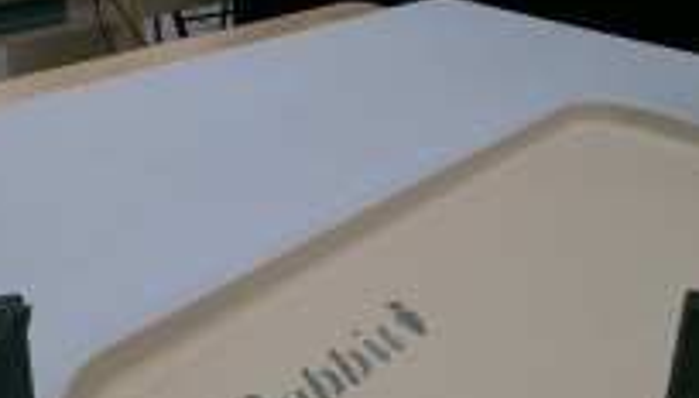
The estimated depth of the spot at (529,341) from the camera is 0.255 meters.
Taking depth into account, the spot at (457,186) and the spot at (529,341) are 0.114 meters apart.
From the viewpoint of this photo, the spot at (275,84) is 0.476 meters away.
